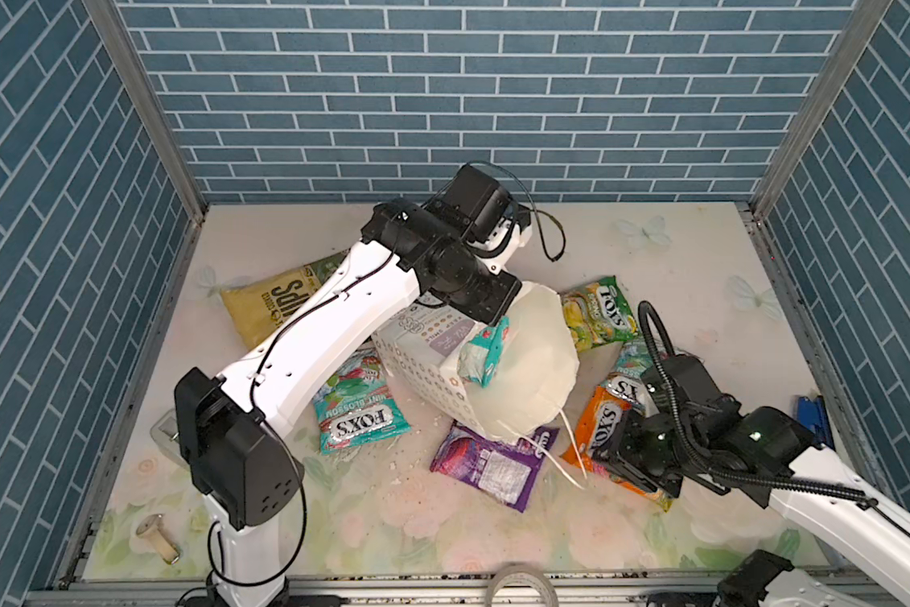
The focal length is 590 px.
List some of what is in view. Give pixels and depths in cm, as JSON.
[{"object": "small beige spool", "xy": [152, 528], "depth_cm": 81.2}]
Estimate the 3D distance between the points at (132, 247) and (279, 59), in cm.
41.7
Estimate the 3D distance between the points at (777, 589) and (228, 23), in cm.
107.9
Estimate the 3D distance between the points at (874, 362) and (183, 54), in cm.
124.6
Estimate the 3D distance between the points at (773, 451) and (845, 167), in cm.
68.2
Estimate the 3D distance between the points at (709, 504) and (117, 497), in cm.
86.0
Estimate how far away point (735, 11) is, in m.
0.950
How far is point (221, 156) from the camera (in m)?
1.181
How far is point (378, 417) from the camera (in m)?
0.908
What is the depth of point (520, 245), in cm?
72.4
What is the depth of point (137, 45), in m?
0.991
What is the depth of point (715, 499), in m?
0.865
